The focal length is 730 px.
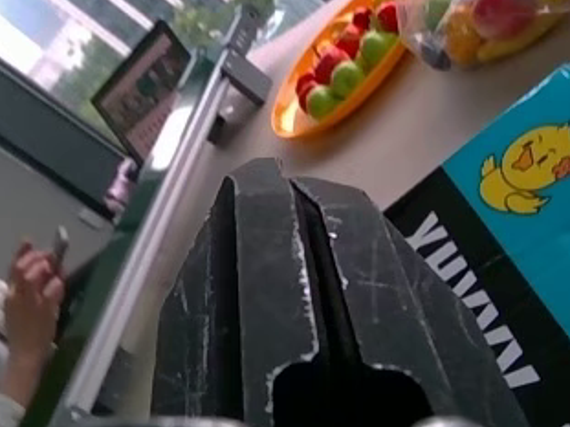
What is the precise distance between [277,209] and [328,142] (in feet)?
1.767

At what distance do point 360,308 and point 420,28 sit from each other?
0.441 meters

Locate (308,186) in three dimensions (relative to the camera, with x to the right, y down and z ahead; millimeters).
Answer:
(3, -3, 86)

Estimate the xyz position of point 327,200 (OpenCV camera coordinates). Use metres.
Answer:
(0.005, -0.002, 0.082)

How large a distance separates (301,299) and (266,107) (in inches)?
31.24

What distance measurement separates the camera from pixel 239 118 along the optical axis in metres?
0.910

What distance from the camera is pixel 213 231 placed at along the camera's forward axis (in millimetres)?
78

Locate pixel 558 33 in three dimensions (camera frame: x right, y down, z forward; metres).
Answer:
(0.159, -0.105, 0.424)

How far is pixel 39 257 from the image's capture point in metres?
0.952

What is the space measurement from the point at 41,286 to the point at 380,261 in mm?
934

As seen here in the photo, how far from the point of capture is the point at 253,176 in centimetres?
8.5

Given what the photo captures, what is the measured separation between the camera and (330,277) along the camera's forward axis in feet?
0.239

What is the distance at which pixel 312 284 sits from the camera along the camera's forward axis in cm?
7.1

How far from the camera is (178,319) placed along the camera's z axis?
0.234ft

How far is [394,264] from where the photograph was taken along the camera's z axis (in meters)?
0.074

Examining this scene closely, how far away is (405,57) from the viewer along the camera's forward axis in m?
0.578
